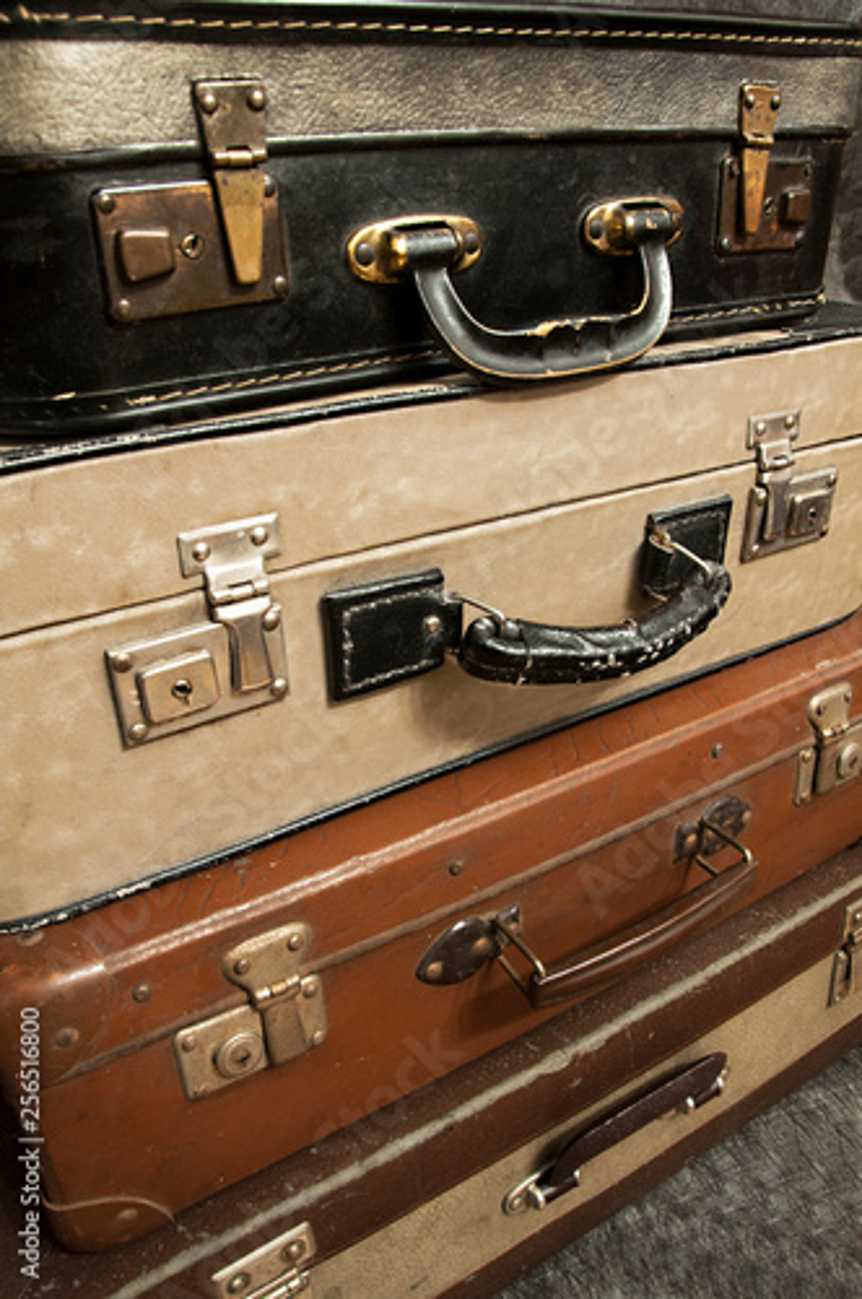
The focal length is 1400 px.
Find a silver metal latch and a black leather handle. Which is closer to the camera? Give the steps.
Silver metal latch: pixel (209, 645), depth ≈ 43.2 cm
Black leather handle: pixel (593, 643), depth ≈ 47.9 cm
Compare the depths: 43.2 < 47.9
Answer: silver metal latch
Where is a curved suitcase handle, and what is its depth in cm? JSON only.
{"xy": [549, 336], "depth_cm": 45.4}
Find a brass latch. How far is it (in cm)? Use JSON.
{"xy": [201, 219], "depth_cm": 40.1}
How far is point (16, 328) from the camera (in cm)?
39.3
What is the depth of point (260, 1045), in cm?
46.2
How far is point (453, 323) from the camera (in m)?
0.44
